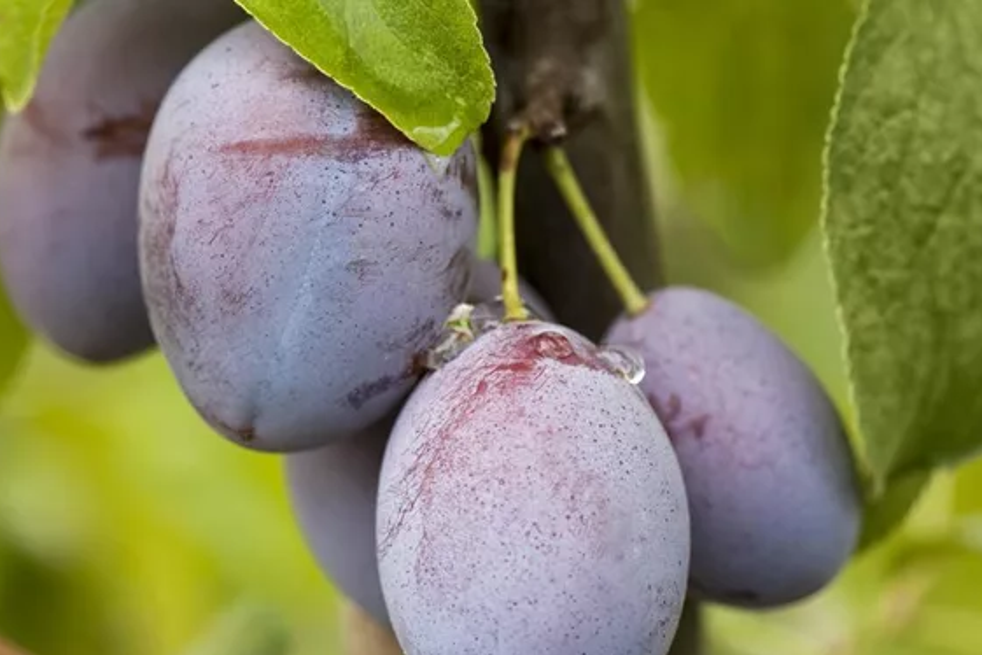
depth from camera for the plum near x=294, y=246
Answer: ~26.4 cm
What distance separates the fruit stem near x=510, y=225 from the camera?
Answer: ~27.4 cm
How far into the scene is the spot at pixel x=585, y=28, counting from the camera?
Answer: ~29.2 cm
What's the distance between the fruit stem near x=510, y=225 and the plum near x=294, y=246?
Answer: ~2.5 cm
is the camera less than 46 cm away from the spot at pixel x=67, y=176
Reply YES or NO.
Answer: YES
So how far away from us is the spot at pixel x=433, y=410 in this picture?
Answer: ~26.1 cm
